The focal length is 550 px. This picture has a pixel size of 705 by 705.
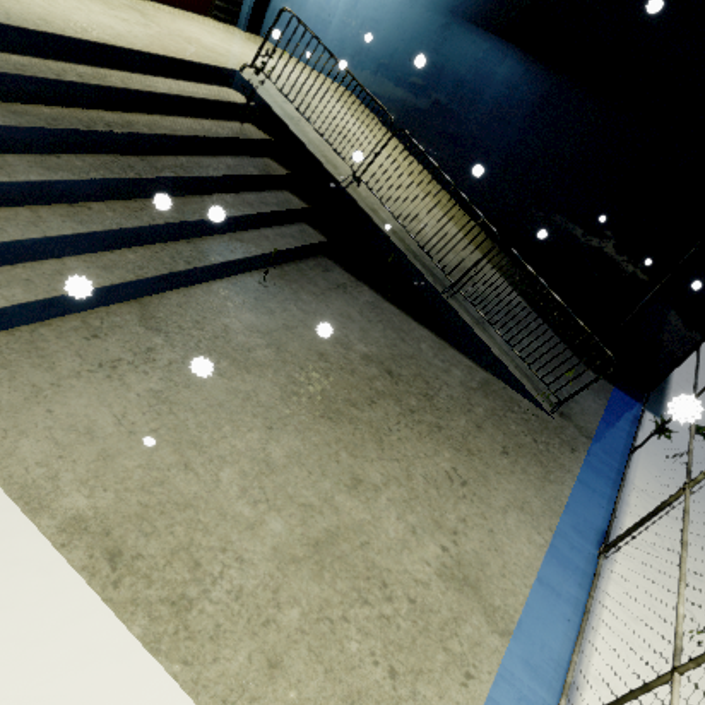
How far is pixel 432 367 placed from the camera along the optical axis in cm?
710

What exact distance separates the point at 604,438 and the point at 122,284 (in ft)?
20.9

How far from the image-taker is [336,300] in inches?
291

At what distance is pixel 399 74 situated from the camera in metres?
10.9

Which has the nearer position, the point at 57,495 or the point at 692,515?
the point at 57,495

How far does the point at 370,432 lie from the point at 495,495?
1389 millimetres

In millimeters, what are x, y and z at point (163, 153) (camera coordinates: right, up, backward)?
(-2301, 2365, -6686)

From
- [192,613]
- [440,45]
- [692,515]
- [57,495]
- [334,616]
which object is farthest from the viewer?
[440,45]

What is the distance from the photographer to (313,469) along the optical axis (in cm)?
458

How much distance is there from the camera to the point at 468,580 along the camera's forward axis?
14.3 feet

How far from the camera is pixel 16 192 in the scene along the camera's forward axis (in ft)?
15.6

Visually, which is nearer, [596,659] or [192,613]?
[192,613]

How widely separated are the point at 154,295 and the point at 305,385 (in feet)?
6.00

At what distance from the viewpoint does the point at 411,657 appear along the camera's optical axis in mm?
3538

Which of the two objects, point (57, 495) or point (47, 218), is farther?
point (47, 218)

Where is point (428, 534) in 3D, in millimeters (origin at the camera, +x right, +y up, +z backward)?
(631, -1554, -4594)

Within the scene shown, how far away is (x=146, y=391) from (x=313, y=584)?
6.87ft

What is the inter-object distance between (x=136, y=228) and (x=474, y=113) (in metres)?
7.08

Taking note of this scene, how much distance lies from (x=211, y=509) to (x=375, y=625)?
4.60ft

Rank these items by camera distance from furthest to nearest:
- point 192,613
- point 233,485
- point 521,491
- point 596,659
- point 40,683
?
1. point 521,491
2. point 596,659
3. point 233,485
4. point 192,613
5. point 40,683

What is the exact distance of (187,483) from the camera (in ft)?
12.5

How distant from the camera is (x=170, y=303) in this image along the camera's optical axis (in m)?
5.58

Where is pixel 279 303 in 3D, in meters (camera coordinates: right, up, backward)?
(-0.90, 0.56, -6.63)
